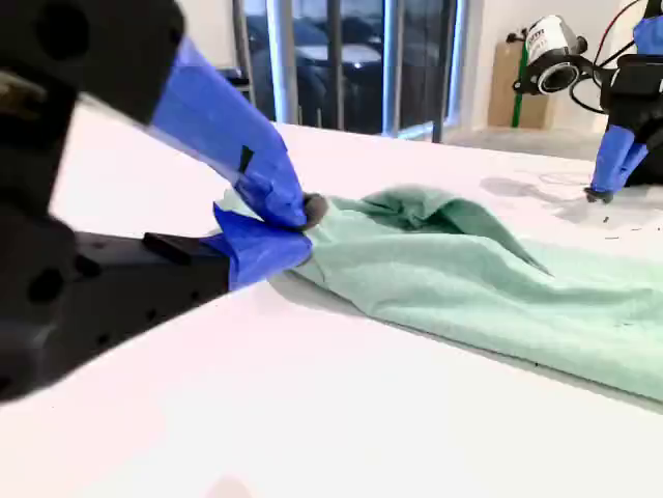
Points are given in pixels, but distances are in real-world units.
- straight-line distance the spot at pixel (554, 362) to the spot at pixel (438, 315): 2 inches
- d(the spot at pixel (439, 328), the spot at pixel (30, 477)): 6 inches
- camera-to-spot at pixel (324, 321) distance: 8 inches
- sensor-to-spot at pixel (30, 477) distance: 5 inches
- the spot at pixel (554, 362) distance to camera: 7 inches
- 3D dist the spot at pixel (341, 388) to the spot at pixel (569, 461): 3 inches
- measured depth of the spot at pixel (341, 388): 7 inches
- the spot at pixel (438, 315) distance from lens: 8 inches
